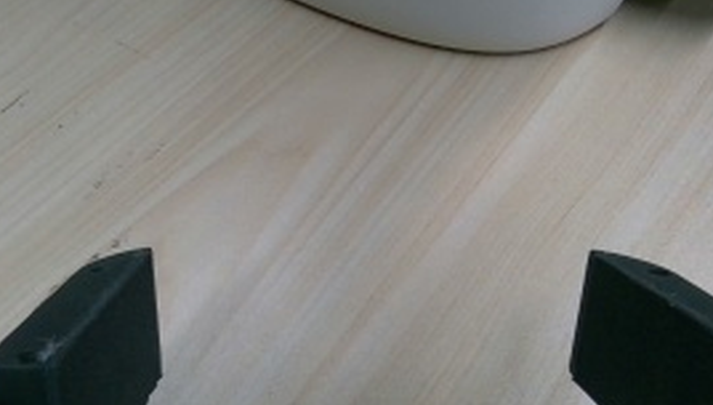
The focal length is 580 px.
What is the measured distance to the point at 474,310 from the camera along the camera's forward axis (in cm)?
14.7

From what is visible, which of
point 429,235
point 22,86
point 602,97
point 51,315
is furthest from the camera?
point 22,86

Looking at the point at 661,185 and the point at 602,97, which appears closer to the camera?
the point at 661,185

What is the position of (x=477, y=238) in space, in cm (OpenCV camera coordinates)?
(3.3, 1.0, 16.0)

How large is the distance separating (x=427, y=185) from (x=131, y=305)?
10.3cm

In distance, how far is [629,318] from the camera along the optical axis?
8.8 centimetres

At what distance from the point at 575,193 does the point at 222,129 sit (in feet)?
0.361

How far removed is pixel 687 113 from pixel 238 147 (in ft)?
0.450

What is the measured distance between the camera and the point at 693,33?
0.664ft

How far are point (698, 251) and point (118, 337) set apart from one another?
0.143 metres

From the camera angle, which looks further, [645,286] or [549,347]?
[549,347]

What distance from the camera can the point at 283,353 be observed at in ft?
0.466

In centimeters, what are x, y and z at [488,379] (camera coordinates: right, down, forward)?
(3.1, 4.2, 13.6)

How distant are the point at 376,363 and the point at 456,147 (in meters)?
0.073

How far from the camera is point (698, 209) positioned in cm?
16.2

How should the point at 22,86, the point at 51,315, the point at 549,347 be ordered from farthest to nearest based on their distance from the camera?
1. the point at 22,86
2. the point at 549,347
3. the point at 51,315

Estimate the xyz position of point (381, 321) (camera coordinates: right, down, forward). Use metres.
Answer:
(0.006, 0.030, 0.146)

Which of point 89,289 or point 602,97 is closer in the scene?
point 89,289

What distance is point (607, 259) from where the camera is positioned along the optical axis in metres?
0.094

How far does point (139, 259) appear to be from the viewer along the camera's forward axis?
0.303 ft

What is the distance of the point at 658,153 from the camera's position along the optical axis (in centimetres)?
17.4

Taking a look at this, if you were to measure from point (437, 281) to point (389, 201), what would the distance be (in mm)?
29

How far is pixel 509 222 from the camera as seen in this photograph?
0.162 meters
